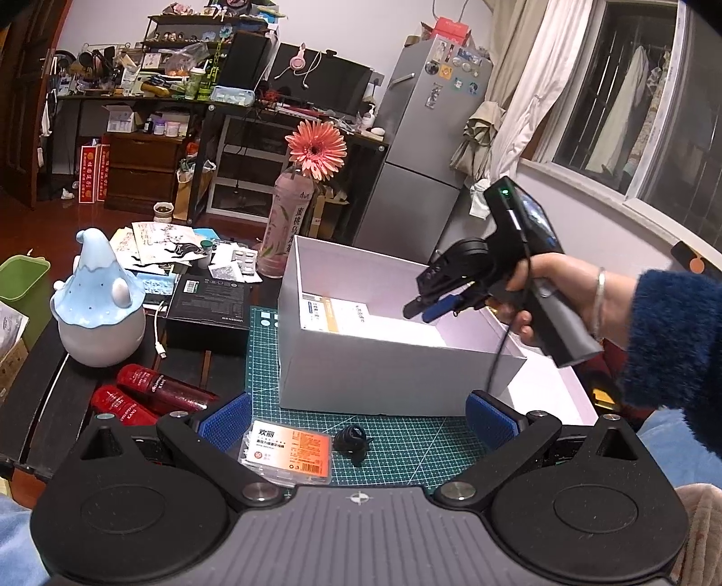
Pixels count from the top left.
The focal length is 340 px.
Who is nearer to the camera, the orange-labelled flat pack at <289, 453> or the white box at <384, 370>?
the orange-labelled flat pack
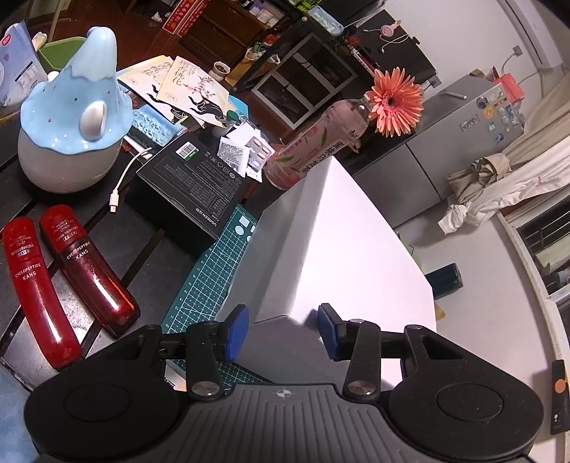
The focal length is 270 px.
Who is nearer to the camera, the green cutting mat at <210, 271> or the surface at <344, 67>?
the green cutting mat at <210, 271>
